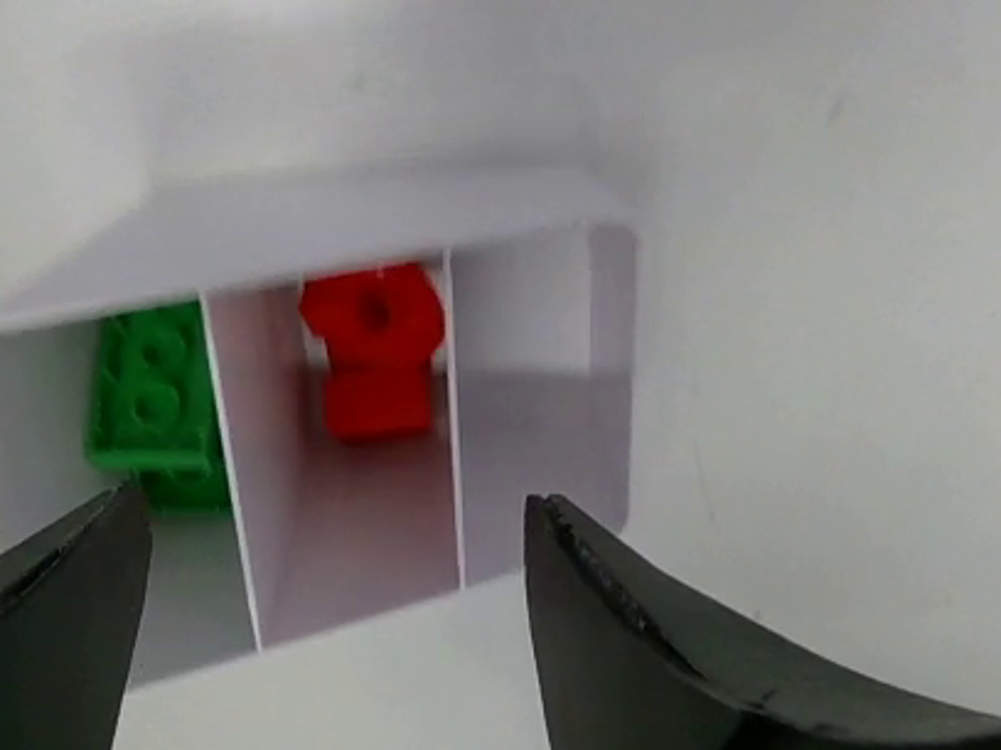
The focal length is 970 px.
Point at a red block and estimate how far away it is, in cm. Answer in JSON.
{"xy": [367, 402], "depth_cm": 29.3}
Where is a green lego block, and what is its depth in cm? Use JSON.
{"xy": [156, 414], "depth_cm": 25.8}
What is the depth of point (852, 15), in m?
0.272
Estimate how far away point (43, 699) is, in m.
0.104
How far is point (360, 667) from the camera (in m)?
0.382
